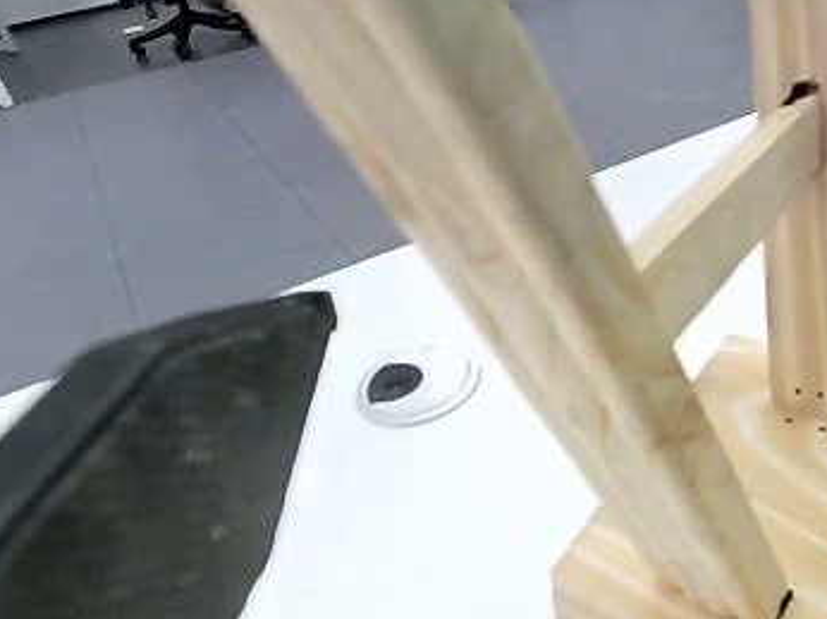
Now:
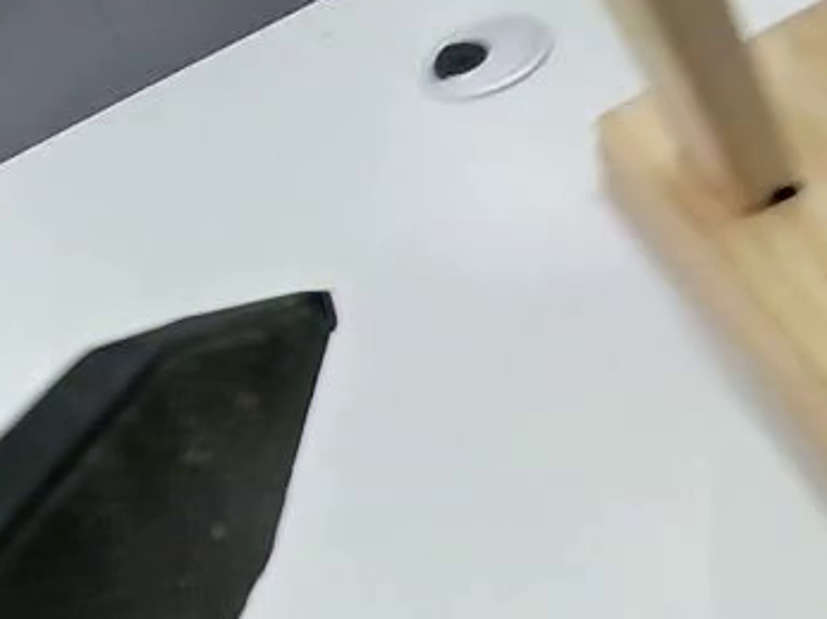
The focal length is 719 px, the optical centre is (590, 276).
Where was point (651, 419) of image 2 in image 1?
out of view
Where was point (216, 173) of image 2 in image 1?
hidden
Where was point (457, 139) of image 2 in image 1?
[380, 470]
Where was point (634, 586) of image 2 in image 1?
out of view
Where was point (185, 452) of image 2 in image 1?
on the gripper
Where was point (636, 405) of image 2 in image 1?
out of view
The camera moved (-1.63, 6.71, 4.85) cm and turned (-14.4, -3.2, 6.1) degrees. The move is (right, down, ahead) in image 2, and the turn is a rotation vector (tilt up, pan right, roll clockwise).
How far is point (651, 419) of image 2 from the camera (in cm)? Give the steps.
Same point in image 1: out of view, so can't triangulate
Depth ≈ 19.2 cm
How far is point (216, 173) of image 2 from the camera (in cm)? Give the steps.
Same point in image 1: hidden, so can't triangulate
Depth ≈ 30.9 cm
